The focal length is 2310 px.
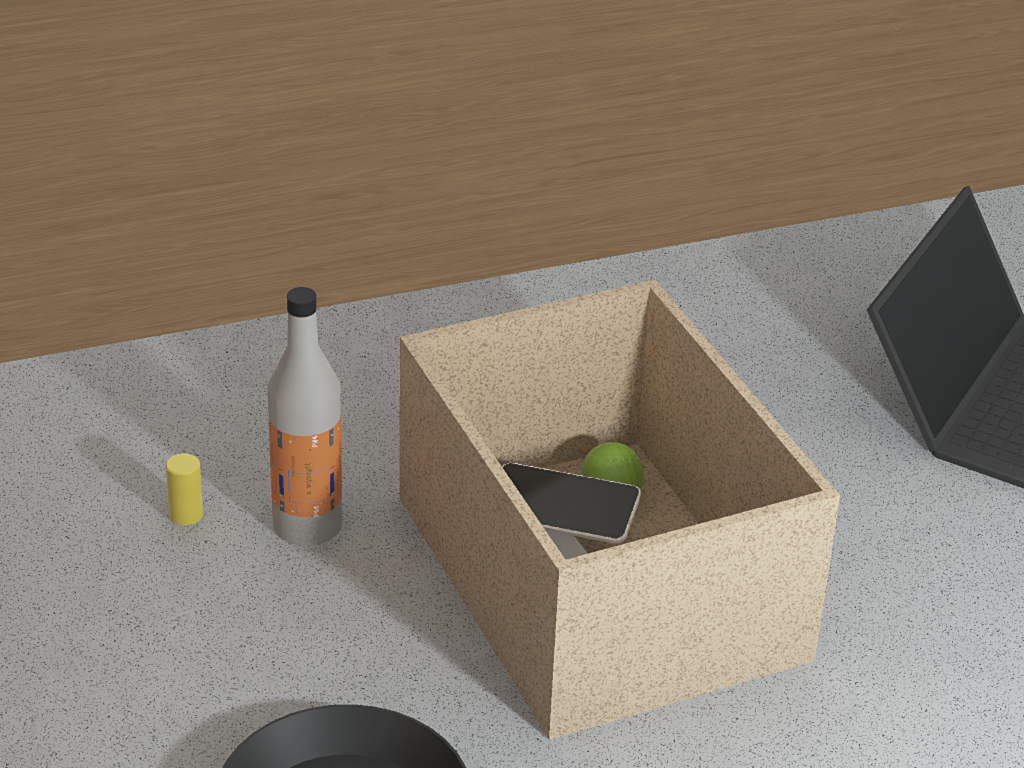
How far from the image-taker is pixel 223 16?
4.826 meters

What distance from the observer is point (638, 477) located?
8.254 feet

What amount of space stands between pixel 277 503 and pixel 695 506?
45.6cm

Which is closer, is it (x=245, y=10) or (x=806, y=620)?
(x=806, y=620)

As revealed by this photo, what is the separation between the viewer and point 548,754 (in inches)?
88.45

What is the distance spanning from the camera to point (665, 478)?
258.8cm

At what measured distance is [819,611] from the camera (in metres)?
2.322

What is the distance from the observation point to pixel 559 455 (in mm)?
2600

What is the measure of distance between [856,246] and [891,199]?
1368 millimetres

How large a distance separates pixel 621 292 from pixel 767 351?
1.182 feet

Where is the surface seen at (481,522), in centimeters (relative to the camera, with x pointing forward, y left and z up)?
(230.9, 3.1, -13.9)

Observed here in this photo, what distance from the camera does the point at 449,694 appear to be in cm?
230.9

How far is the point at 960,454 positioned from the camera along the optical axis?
2.630 meters

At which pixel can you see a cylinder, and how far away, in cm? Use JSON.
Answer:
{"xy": [184, 489], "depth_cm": 247.4}

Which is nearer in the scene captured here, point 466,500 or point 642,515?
point 466,500

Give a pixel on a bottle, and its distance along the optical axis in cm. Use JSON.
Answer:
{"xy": [305, 432], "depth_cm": 239.2}

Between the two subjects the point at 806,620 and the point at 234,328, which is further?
the point at 234,328

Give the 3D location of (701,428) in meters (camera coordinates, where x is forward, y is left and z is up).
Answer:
(2.469, -0.203, -0.048)

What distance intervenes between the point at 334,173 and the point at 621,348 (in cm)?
188.3
